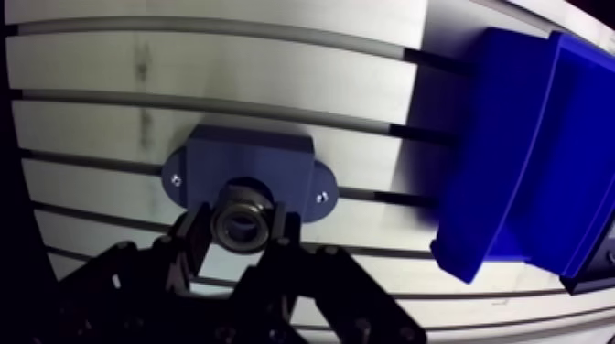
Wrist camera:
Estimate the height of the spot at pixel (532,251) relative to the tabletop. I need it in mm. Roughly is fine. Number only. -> 34
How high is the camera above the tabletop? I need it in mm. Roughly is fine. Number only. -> 207
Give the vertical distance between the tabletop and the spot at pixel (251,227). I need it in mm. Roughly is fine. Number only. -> 61
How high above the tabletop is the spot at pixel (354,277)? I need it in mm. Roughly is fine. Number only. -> 124
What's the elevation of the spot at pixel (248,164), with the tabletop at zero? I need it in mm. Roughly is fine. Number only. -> 24
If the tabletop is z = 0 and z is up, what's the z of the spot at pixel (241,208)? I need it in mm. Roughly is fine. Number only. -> 64
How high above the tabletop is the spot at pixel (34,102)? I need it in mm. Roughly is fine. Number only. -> 0
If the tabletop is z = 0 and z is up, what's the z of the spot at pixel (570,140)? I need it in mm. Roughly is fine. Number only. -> 21
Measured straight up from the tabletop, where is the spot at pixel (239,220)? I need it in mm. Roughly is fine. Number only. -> 61
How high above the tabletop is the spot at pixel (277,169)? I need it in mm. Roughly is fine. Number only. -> 24
